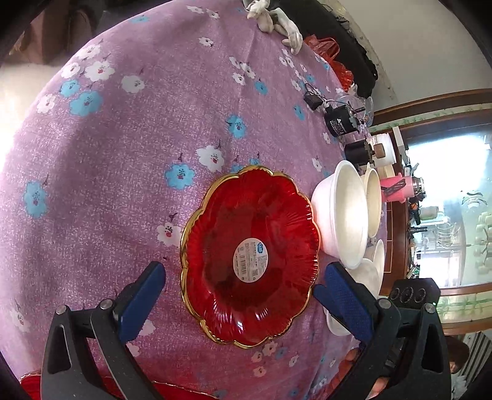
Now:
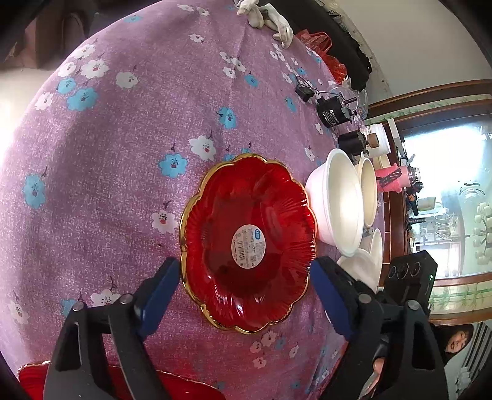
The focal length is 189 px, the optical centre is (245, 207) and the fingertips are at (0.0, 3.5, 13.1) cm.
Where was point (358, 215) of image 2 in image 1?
[362, 226]
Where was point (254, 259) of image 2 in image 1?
[256, 273]
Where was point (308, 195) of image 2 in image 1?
[314, 208]
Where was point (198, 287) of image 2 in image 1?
[197, 302]
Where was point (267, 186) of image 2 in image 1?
[272, 199]
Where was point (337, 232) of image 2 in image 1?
[341, 244]
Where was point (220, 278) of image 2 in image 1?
[220, 293]
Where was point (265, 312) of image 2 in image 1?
[265, 327]
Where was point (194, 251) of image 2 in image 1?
[195, 266]
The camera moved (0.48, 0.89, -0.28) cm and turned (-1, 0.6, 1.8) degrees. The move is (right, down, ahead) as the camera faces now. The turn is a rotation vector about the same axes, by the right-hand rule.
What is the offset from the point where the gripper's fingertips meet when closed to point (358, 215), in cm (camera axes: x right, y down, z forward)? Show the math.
In image 1: (362, 226)
Lens distortion: too large to triangulate
Estimated depth ≈ 28.1 cm
Right of the camera ≈ 19.1 cm
Down from the camera ≈ 1.3 cm
Offset = (right, down, depth) − fingertips = (19.1, 1.3, 28.1) − (0.0, 3.5, 13.1) = (19.1, -2.2, 15.0) cm
If I closed now, would that point be between the fingertips? no
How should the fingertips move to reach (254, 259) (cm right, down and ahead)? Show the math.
In image 1: (256, 273)
Lens distortion: small
Without the rotation = (256, 273) rotated by (1, -0.6, -1.8) degrees = (256, 269)
Parallax in y = 269 − 259 = 10 px
Pixels from centre = 269 − 207 = 62 px
Depth = (focal length × move down − pixels from centre × move ahead) / parallax = (189 × 0.89 − 62 × (-0.28)) / 10 = (168.21 − (-17.36)) / 10 = 185.57 / 10 = 18.6 cm
Right of the camera ≈ 0.9 cm
Down from the camera ≈ 5.3 cm
Offset = (right, down, depth) − fingertips = (0.9, 5.3, 18.6) − (0.0, 3.5, 13.1) = (0.9, 1.8, 5.5) cm
If I closed now, would that point be between the fingertips? no
